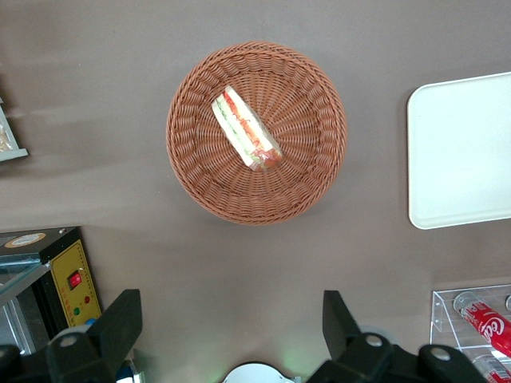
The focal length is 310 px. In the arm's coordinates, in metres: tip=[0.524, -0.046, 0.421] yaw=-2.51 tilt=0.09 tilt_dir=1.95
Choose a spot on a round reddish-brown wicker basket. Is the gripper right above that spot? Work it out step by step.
Round reddish-brown wicker basket: at (283, 85)
Spot straight below the gripper: (254, 168)
Offset right in the picture ≈ 0.051 m
Offset up in the picture ≈ 0.140 m
Picture right, in the arm's axes = (cos(yaw), sin(yaw)) = (cos(-2.51), sin(-2.51)) = (-0.807, -0.590)
Picture up, in the arm's axes = (-sin(yaw), cos(yaw)) = (0.590, -0.807)
Move = offset right · picture right + offset up · picture up = 0.051 · (-0.807, -0.590) + 0.140 · (0.590, -0.807) = (0.041, -0.143) m
Target = tip + move = (0.524, -0.046) + (0.041, -0.143) = (0.565, -0.189) m
Length of the move = √(0.041² + (-0.143)²) = 0.149 m
Lined up (within 0.02 m)? 0.149 ≥ 0.02, so no
